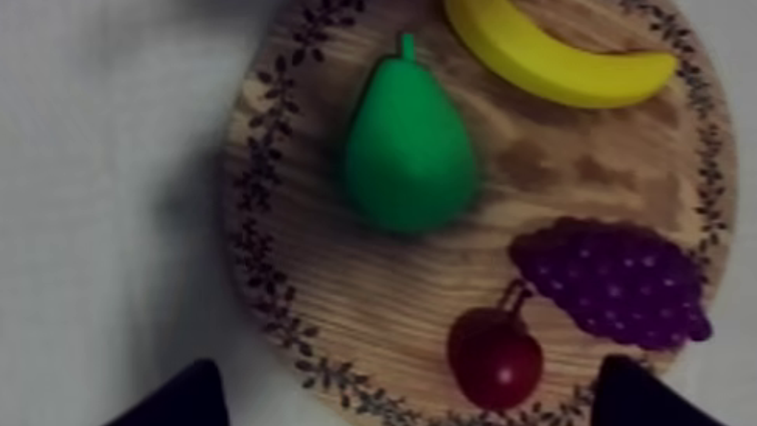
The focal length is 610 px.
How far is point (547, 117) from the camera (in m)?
0.324
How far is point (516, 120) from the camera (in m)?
0.320
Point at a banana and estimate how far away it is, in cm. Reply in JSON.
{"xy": [577, 78], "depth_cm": 28.8}
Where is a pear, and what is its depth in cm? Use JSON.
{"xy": [411, 165], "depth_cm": 26.4}
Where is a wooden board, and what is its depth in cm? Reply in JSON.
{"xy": [356, 293], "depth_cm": 30.9}
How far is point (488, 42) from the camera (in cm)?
28.0
